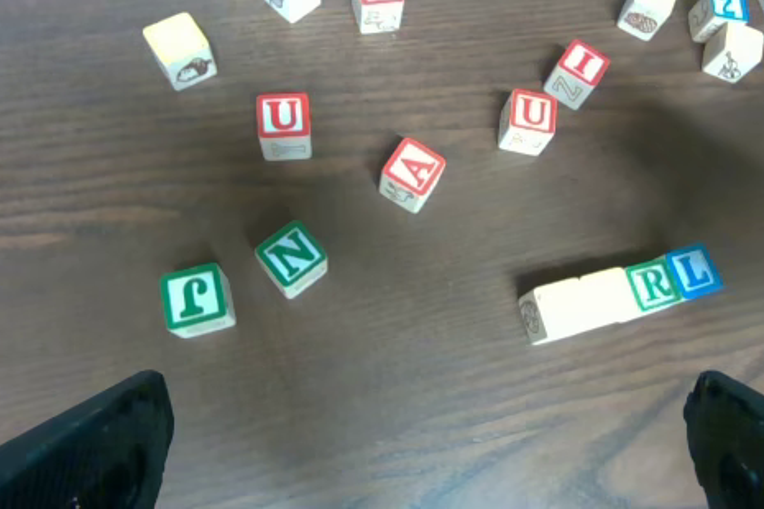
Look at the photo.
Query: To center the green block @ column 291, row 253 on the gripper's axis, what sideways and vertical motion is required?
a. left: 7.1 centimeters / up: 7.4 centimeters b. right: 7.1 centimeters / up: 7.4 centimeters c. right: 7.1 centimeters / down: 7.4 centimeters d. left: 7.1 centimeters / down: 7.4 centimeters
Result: d.
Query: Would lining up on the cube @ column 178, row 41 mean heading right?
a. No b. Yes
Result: a.
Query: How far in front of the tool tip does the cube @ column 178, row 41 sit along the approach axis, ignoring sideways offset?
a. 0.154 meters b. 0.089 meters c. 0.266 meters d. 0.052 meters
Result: c.
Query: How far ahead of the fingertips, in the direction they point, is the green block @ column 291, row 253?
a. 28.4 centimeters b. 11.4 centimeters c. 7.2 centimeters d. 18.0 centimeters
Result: d.
